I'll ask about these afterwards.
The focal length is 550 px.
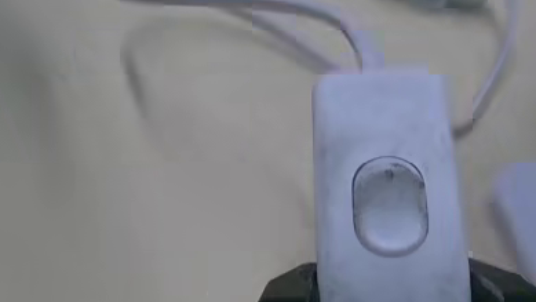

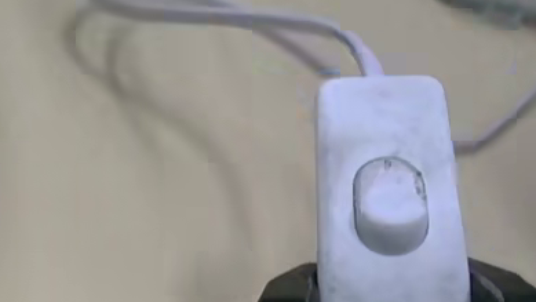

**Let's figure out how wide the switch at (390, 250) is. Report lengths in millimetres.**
approximately 11 millimeters

